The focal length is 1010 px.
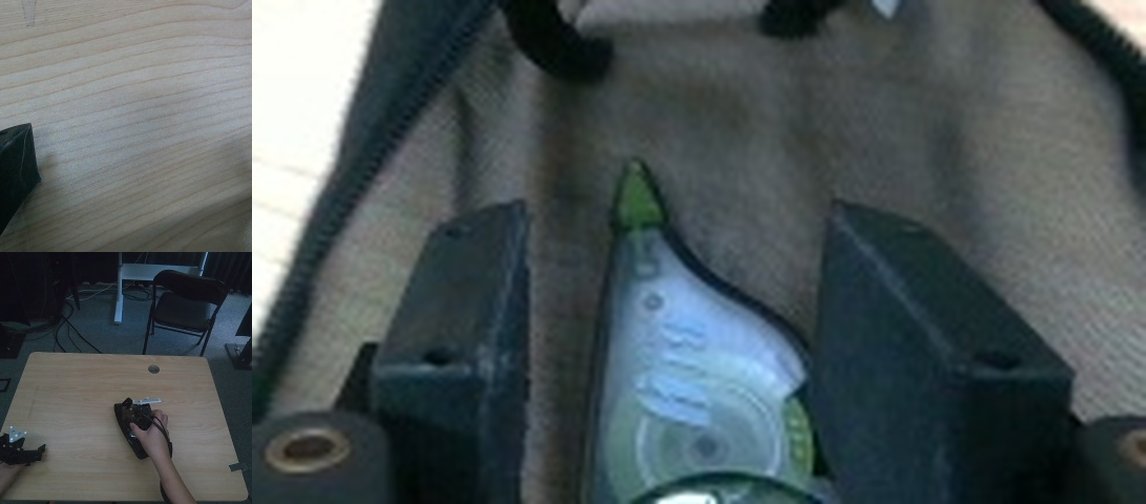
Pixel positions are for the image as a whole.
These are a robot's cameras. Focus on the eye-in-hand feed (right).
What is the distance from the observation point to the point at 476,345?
3.01 inches

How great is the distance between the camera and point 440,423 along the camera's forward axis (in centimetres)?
7.4

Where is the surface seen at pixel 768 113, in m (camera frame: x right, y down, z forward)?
(0.012, -0.026, 0.188)

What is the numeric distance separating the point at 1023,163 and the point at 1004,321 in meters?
0.107

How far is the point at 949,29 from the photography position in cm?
19.1

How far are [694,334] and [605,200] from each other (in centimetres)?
3.7

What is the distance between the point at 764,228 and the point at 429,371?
0.364ft

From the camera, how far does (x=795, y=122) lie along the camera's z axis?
187mm

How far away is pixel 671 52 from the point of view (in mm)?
192

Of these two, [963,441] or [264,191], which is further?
[264,191]

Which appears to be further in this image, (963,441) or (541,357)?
(541,357)

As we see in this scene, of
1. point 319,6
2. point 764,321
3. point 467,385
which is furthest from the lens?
point 319,6

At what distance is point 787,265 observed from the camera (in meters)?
0.176

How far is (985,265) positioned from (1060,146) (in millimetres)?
26

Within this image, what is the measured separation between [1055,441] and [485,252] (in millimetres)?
51

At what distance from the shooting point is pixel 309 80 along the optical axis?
19.4 cm

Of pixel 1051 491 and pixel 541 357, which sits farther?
pixel 541 357

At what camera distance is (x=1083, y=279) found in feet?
0.574

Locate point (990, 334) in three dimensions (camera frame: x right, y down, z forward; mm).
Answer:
(22, 6, 80)

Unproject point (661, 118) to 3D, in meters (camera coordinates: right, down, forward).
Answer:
(-0.007, -0.025, 0.187)

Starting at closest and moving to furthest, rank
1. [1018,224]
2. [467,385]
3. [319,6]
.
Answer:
[467,385]
[1018,224]
[319,6]

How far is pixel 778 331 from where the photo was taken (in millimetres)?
154

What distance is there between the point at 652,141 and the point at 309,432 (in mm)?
122
